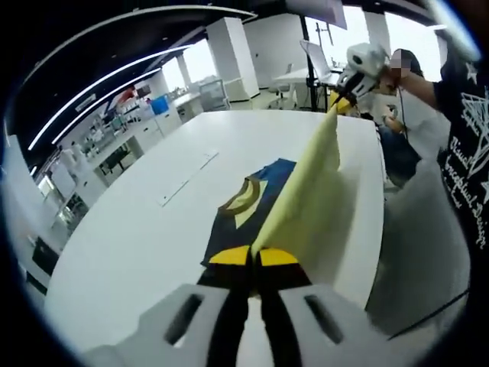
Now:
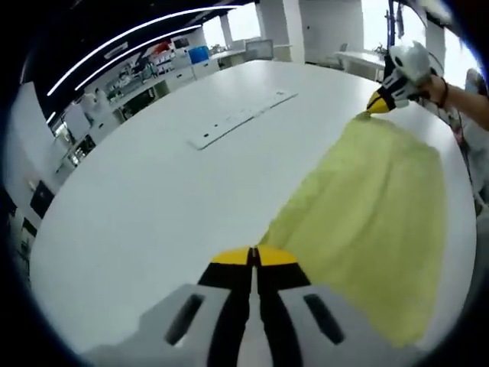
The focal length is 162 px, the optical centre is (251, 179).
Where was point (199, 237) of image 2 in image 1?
[165, 247]
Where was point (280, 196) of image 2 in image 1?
[195, 225]
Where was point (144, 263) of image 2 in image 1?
[143, 264]
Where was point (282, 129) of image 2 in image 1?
[202, 187]
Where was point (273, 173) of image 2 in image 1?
[194, 215]
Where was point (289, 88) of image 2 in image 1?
[215, 148]
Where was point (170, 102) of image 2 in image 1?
[141, 169]
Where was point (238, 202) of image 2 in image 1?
[179, 230]
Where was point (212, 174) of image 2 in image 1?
[168, 219]
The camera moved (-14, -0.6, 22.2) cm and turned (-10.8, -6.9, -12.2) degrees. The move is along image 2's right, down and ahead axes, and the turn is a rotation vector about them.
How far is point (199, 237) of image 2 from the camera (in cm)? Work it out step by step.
In image 1: (165, 247)
Lens distortion: too large to triangulate
Depth by eye: about 16.4 cm
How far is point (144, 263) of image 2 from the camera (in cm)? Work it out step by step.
In image 1: (143, 264)
Lens distortion: too large to triangulate
Depth by eye: about 14.5 cm
